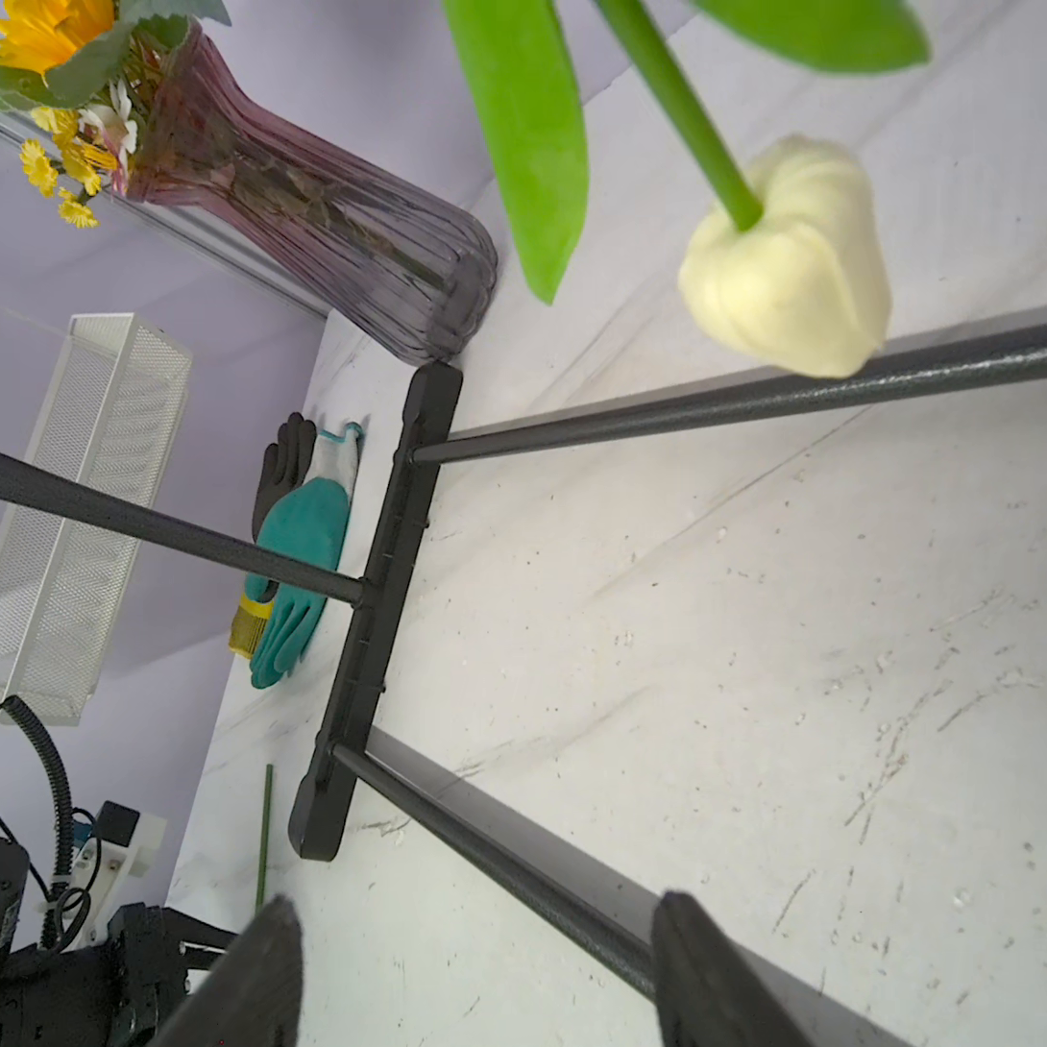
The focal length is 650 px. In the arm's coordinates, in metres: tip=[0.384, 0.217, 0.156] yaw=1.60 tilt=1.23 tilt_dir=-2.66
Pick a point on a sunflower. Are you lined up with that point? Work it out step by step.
Sunflower: pixel (42, 41)
Going straight down, the gripper lands at: (889, 961)
Error right in the picture: about -0.137 m
Error up in the picture: about 0.323 m
Picture right, in the arm's axes = (cos(yaw), sin(yaw)) = (cos(1.60), sin(1.60)) = (-0.029, 1.000)
Picture up, in the arm's axes = (-sin(yaw), cos(yaw)) = (-1.000, -0.029)
Move = error right * picture right + error up * picture up = -0.137 * (-0.029, 1.000) + 0.323 * (-1.000, -0.029) = (-0.319, -0.146) m
Goal = tip + move = (0.384, 0.217) + (-0.319, -0.146) = (0.065, 0.071) m
Length of the move = sqrt((-0.319)^2 + (-0.146)^2) = 0.351 m
Lined up (within 0.02 m)? 0.351 >= 0.02, so no
